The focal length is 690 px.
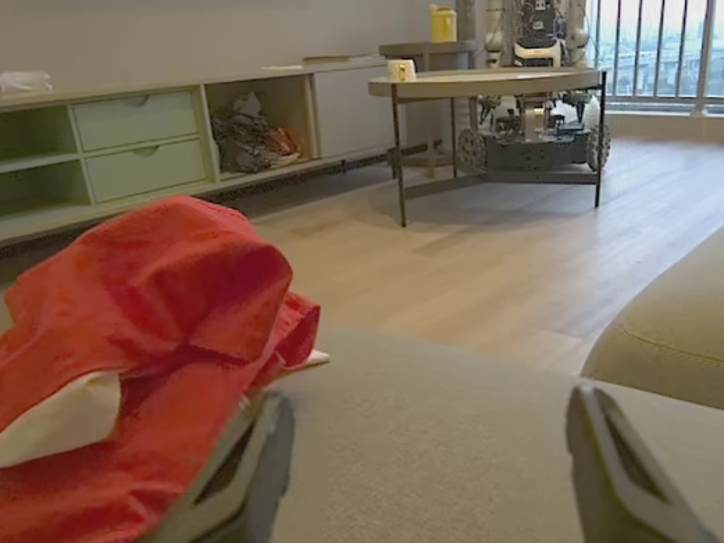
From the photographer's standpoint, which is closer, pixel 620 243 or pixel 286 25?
pixel 620 243

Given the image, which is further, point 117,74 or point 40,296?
point 117,74

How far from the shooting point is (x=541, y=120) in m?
2.759

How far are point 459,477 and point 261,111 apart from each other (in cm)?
246.5

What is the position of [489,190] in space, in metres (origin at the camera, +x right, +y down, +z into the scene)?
(0.479, -0.298, 2.539)

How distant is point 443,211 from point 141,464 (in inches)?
79.99

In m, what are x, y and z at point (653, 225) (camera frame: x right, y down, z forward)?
(0.849, -0.134, 1.947)

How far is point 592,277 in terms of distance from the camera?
1.622m

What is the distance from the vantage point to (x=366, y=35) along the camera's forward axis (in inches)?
117.98

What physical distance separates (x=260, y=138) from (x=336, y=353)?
2136mm

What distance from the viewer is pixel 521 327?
4.590 feet

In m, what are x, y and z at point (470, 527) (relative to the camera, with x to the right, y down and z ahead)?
(0.052, 0.122, 0.322)

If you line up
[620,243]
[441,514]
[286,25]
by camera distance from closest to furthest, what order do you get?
[441,514]
[620,243]
[286,25]

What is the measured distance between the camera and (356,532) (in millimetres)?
327

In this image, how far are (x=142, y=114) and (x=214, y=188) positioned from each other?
31.8cm

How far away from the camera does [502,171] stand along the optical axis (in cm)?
258.9

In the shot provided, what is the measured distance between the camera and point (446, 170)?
2.861 metres

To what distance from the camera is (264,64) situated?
2.663 m

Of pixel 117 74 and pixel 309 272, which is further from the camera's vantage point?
pixel 117 74

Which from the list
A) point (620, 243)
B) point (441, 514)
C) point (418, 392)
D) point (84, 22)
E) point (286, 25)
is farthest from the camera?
point (286, 25)

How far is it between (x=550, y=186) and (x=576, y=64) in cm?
51.5

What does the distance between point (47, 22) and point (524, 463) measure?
216.4cm

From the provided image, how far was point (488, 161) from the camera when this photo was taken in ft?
8.939
